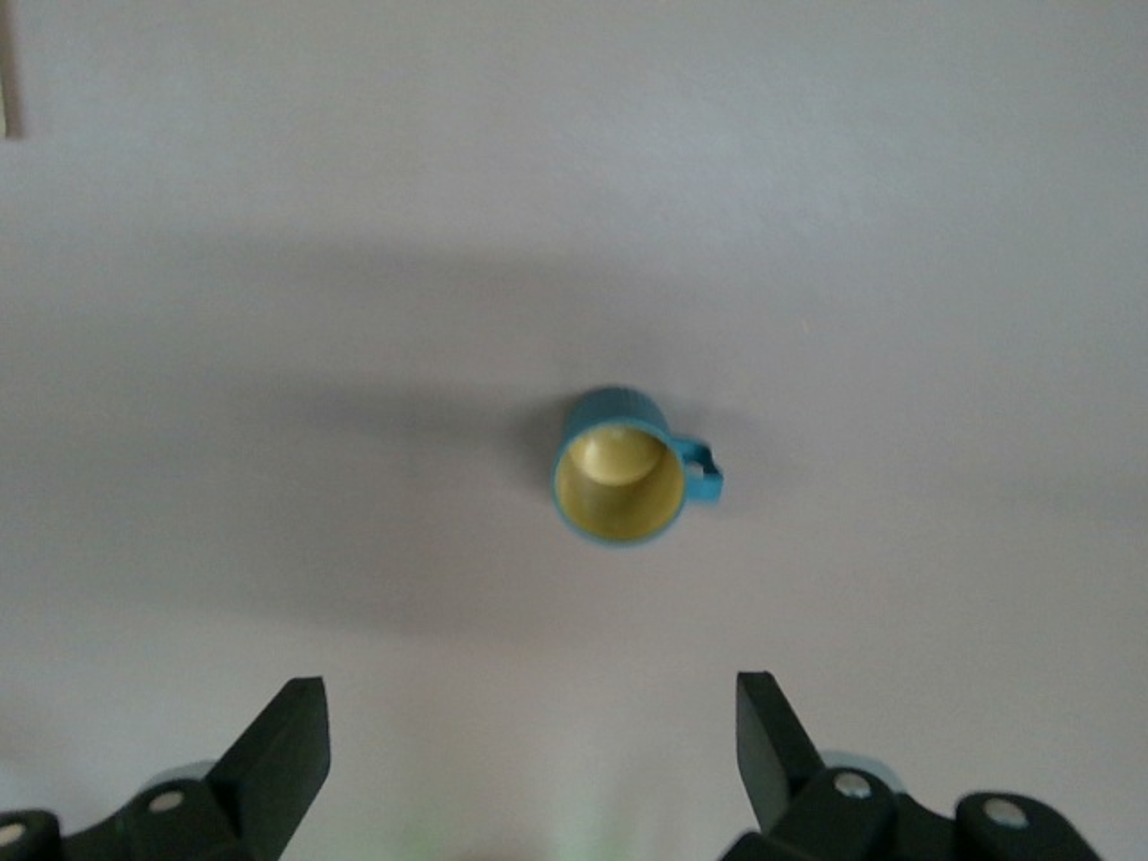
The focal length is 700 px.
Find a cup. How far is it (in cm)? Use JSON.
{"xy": [623, 479], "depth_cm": 50.4}
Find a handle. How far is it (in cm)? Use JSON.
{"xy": [704, 476], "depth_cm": 46.4}
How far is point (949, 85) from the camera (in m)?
0.42
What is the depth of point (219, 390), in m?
0.50
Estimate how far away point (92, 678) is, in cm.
58.5
